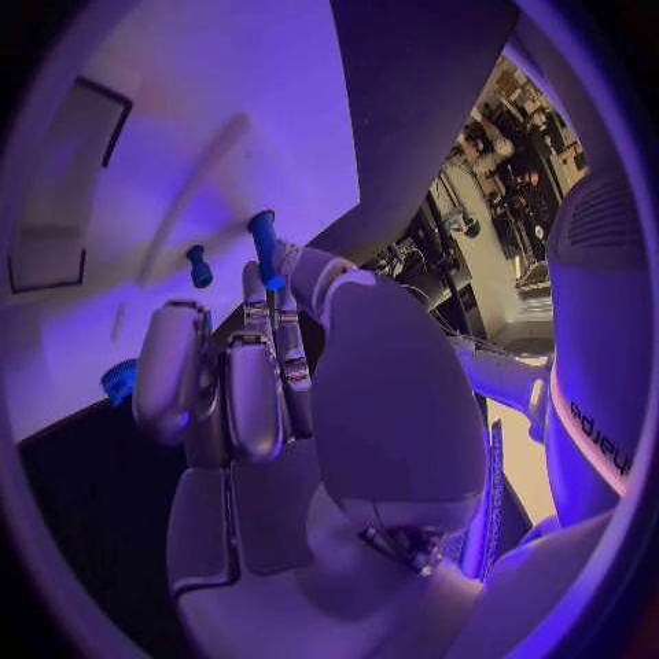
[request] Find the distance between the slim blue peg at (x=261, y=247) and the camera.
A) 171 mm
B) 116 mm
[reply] B) 116 mm
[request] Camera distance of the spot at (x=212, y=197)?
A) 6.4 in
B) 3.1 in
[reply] B) 3.1 in
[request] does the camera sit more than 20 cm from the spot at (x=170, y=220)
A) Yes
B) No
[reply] B) No
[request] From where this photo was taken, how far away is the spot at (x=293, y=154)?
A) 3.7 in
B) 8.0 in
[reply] A) 3.7 in
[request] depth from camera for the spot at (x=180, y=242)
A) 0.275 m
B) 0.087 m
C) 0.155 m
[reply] B) 0.087 m
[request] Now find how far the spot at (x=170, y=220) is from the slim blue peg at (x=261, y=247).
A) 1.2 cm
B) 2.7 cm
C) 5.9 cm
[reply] C) 5.9 cm
